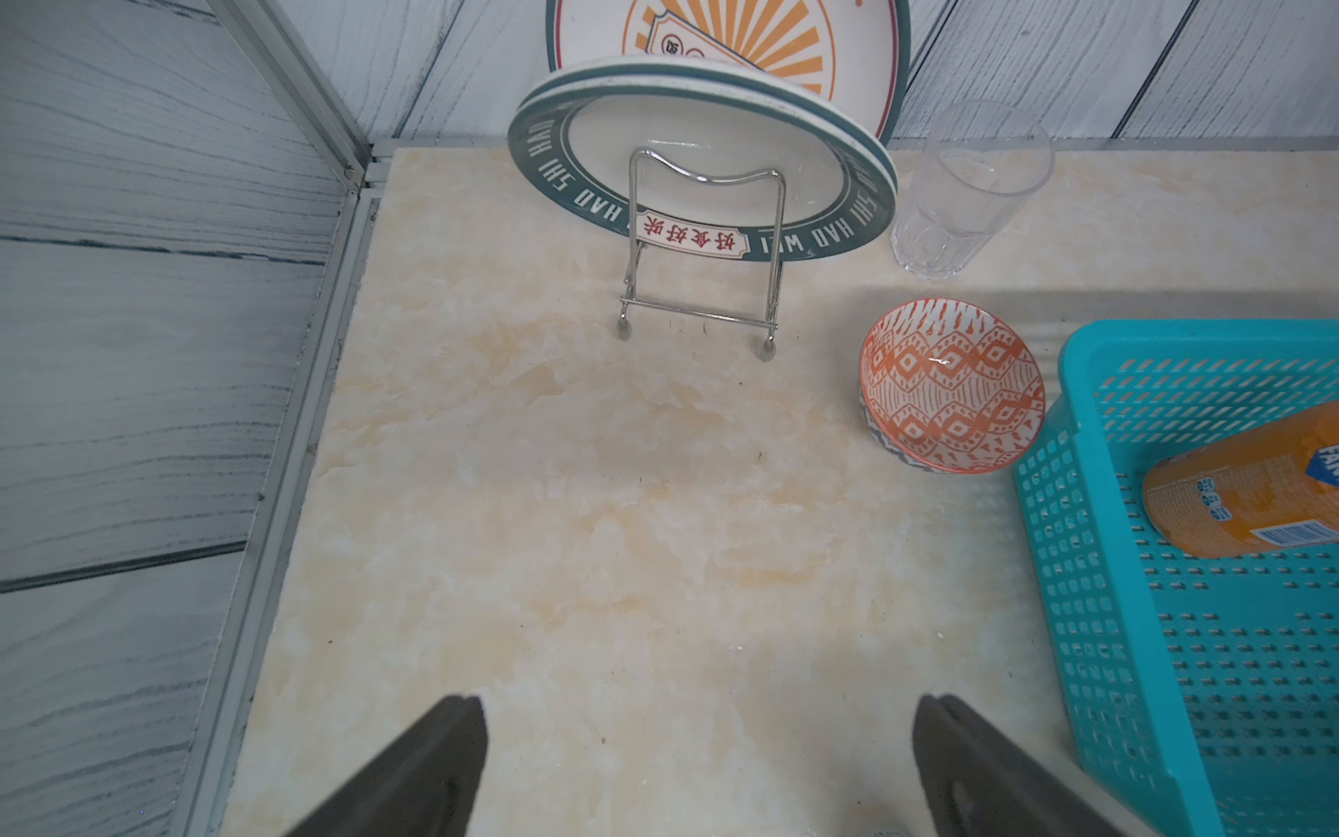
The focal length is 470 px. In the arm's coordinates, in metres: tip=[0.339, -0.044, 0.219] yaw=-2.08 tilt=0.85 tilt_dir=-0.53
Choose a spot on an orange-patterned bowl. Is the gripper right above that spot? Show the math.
Orange-patterned bowl: pixel (950, 376)
Spot straight below the gripper: (676, 666)
Offset right in the picture: about 0.196 m
Offset up in the picture: about 0.179 m
Picture right, in the arm's axes = (cos(yaw), sin(yaw)) = (cos(-2.08), sin(-2.08)) = (-0.487, -0.873)
Picture up, in the arm's axes = (-sin(yaw), cos(yaw)) = (0.873, -0.487)
Move = offset right * picture right + offset up * picture up = 0.196 * (-0.487, -0.873) + 0.179 * (0.873, -0.487) = (0.061, -0.258) m
New position = tip + move = (0.339, -0.044) + (0.061, -0.258) = (0.400, -0.302) m
Distance to move = sqrt(0.061^2 + (-0.258)^2) = 0.265 m
Lined up (within 0.02 m)? 0.265 >= 0.02, so no
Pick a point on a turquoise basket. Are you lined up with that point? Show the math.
Turquoise basket: pixel (1197, 649)
Spot straight below the gripper: (676, 666)
Offset right in the picture: about 0.332 m
Offset up in the picture: about 0.009 m
Picture right, in the arm's axes = (cos(yaw), sin(yaw)) = (cos(-2.08), sin(-2.08)) = (-0.487, -0.873)
Picture up, in the arm's axes = (-sin(yaw), cos(yaw)) = (0.873, -0.487)
Move = offset right * picture right + offset up * picture up = 0.332 * (-0.487, -0.873) + 0.009 * (0.873, -0.487) = (-0.154, -0.294) m
New position = tip + move = (0.339, -0.044) + (-0.154, -0.294) = (0.185, -0.338) m
Distance to move = sqrt((-0.154)^2 + (-0.294)^2) = 0.332 m
Lined up (within 0.02 m)? 0.332 >= 0.02, so no
